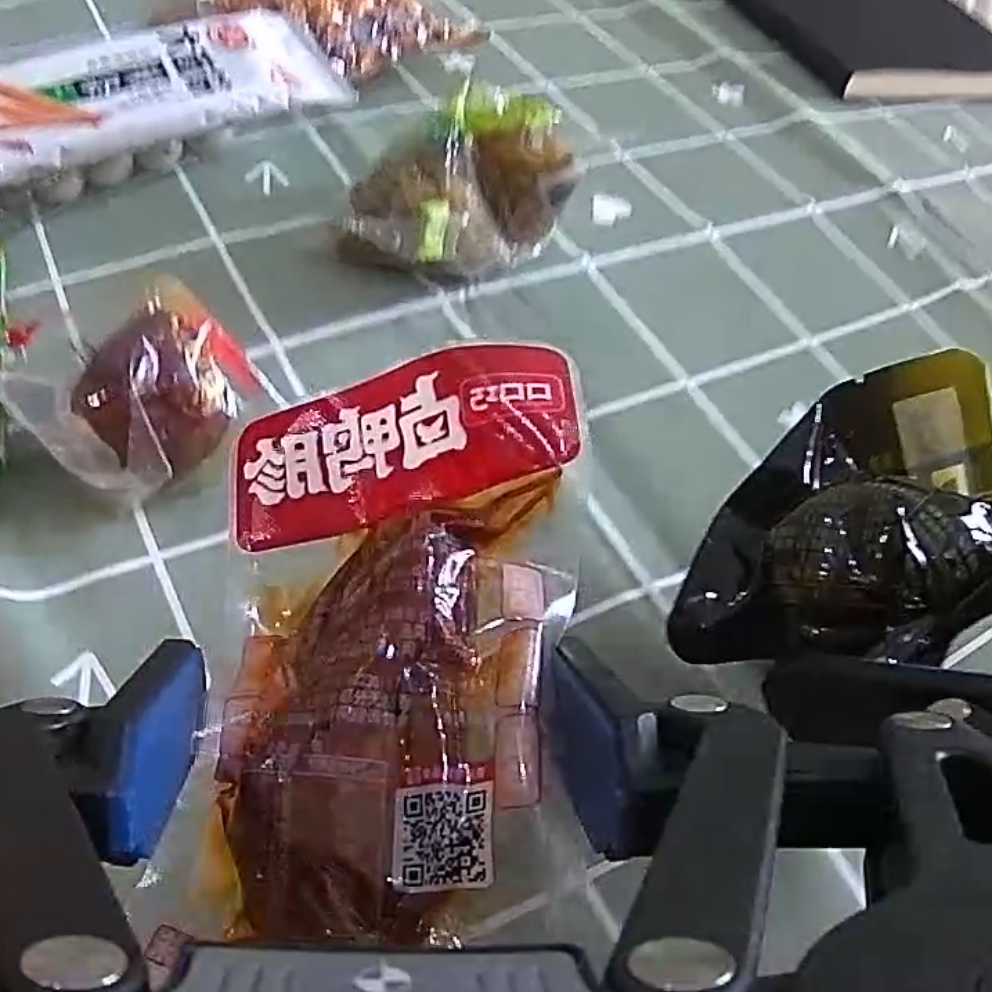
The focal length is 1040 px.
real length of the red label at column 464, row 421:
6.0 centimetres
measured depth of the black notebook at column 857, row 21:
41.2 centimetres
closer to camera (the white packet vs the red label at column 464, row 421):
the red label
